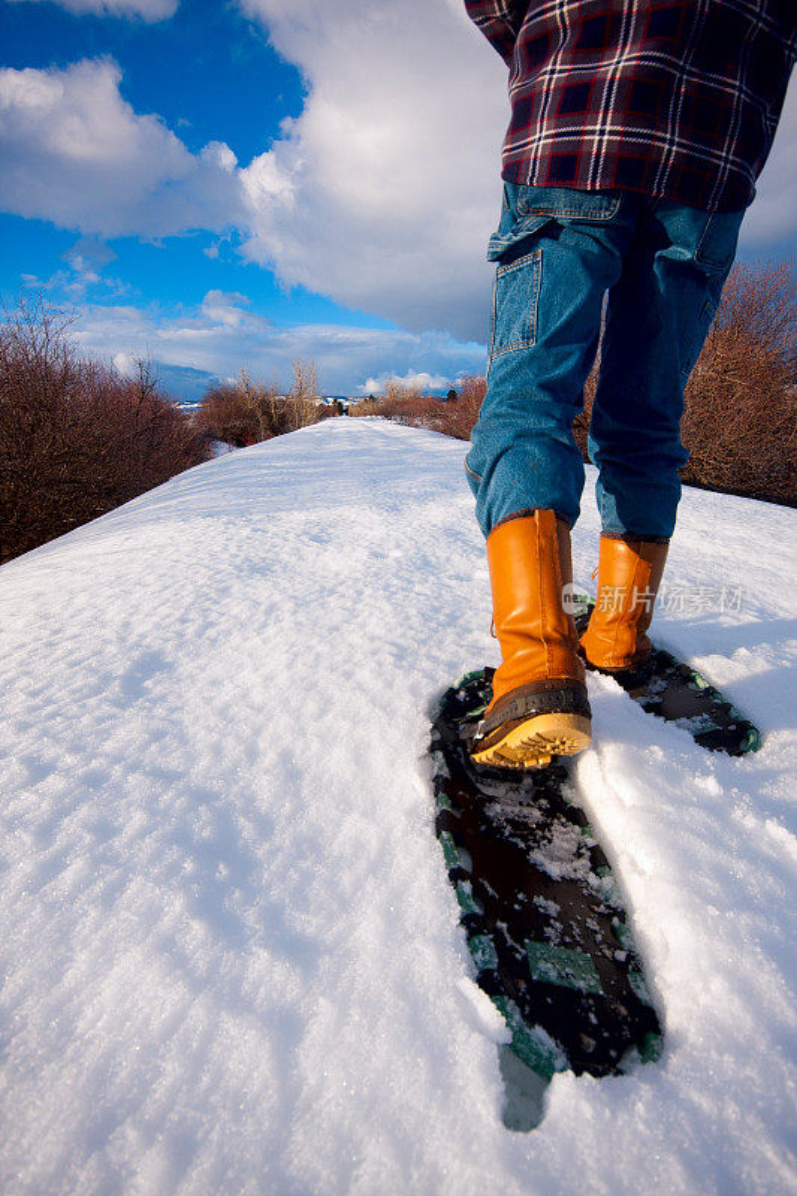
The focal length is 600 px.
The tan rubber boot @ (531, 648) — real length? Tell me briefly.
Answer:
I'd guess 295 millimetres.
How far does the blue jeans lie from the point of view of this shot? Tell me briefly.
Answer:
Roughly 748 millimetres from the viewpoint.
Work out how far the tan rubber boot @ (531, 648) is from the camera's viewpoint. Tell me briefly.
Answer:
Roughly 696 millimetres from the viewpoint.
